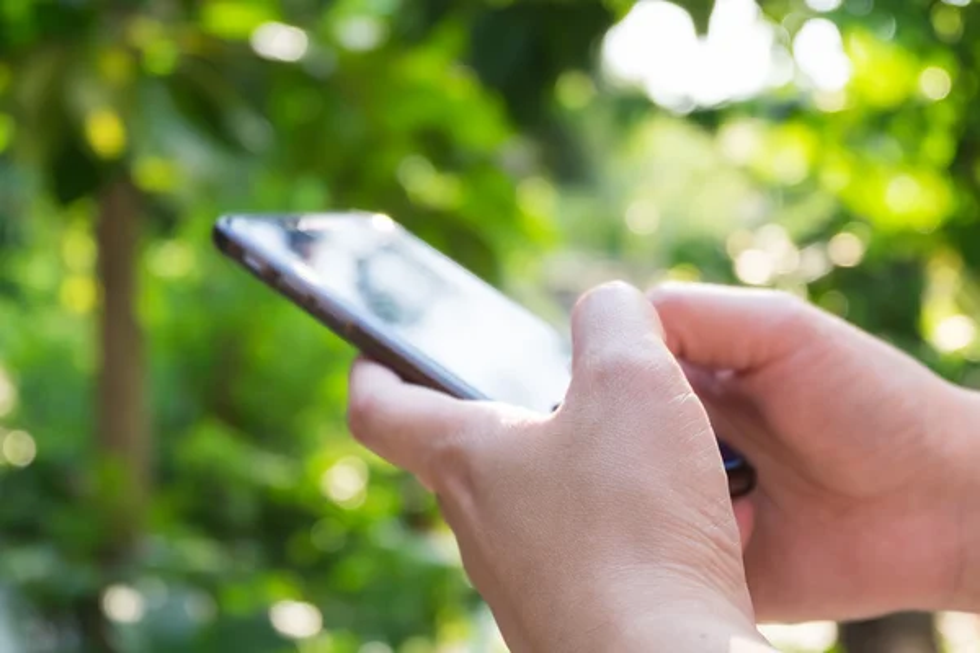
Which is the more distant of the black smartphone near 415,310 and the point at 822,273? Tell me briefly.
I'd go with the point at 822,273.
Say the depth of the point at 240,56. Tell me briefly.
About 21.1 inches.
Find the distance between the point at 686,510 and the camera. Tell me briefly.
10.5 inches, roughly.
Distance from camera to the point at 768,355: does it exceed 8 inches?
yes
